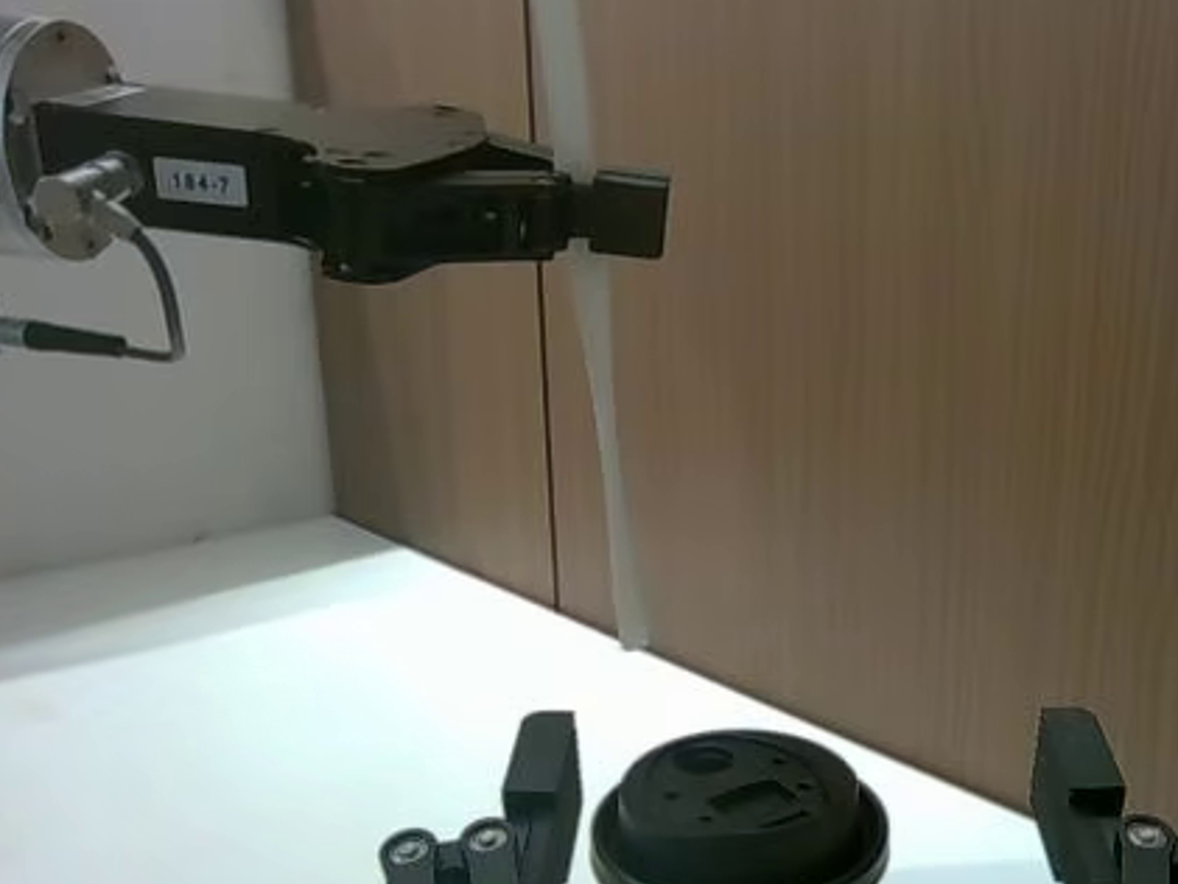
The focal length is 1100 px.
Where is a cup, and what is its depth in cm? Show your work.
Location: (740, 854)
Endpoints: (595, 871), (887, 834)
Size in the image = √((887 - 595)² + (871 - 834)²) = 294 px
Real size ≈ 8.3 cm
Depth = focal length · real size / size in the image = 1100 · 8.3 / 294 = 31.1 cm
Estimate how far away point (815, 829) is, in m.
0.304
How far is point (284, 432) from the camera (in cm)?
97.4
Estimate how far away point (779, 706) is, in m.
0.628
